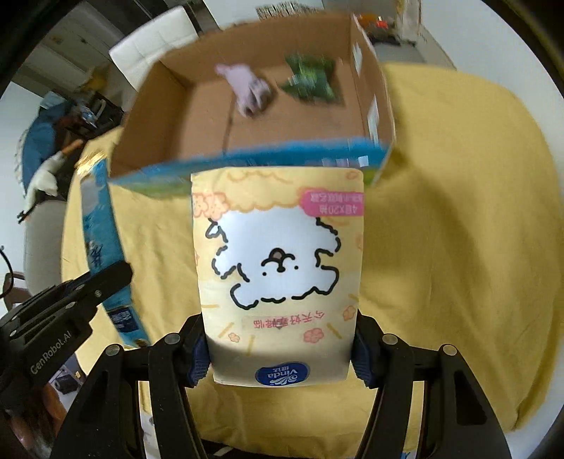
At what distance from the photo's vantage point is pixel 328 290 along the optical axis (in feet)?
0.28

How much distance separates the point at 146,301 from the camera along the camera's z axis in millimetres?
339

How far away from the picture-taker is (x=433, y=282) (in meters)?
0.23

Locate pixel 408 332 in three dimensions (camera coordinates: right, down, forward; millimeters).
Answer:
(171, 127, 236)

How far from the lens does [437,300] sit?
228 millimetres

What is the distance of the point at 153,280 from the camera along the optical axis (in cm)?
33.8

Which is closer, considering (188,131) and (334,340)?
(334,340)

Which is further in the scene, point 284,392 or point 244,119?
point 244,119

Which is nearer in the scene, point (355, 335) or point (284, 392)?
point (355, 335)

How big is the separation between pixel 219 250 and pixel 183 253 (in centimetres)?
27.7

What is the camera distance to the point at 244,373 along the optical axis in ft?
0.28

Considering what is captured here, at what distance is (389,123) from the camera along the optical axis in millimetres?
182

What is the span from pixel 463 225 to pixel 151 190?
18.08 inches

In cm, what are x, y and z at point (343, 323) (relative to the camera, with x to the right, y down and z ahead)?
(2.7, 3.7, 8.6)

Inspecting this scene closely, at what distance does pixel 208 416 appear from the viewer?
0.30m

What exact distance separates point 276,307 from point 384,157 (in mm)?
184

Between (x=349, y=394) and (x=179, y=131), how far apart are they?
51.0cm
